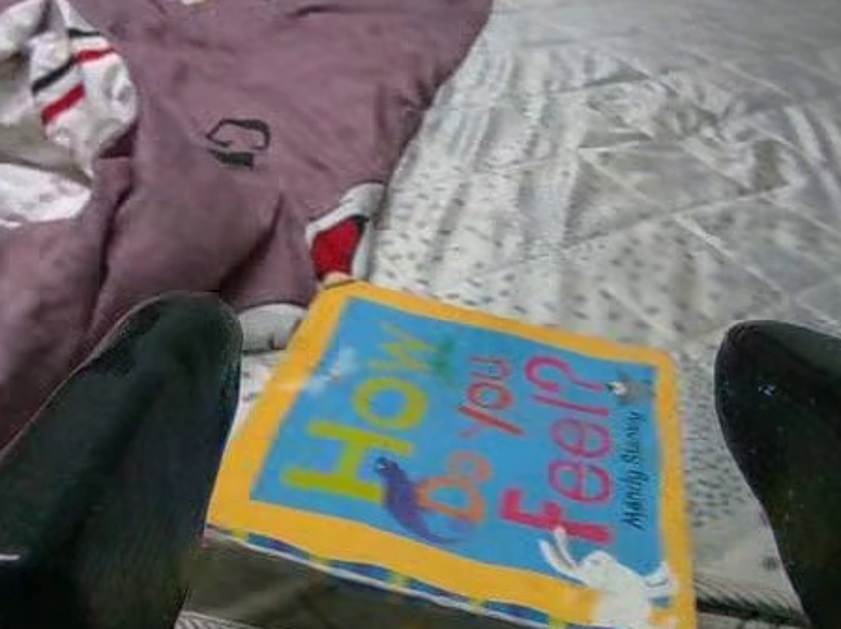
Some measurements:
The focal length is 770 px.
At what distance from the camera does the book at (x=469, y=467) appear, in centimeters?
31.9 cm.

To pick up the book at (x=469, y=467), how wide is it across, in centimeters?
18.7 cm.

